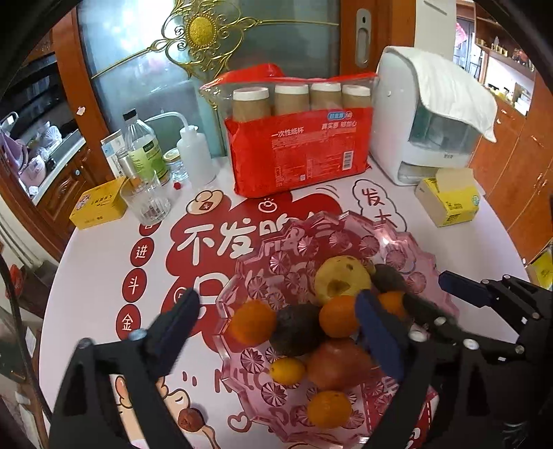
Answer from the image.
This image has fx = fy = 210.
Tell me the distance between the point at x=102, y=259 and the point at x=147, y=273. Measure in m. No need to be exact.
0.14 meters.

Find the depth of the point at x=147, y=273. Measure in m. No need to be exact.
0.31 meters.

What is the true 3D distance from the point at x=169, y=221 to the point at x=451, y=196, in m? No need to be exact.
0.56 meters.

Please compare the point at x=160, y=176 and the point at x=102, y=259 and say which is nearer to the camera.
The point at x=102, y=259.

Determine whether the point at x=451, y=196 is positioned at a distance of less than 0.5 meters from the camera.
Yes.

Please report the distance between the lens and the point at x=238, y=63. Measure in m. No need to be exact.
0.35 meters.

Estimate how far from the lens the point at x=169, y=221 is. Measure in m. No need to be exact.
0.38 meters.

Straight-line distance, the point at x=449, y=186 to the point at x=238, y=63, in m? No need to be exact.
0.51 meters.

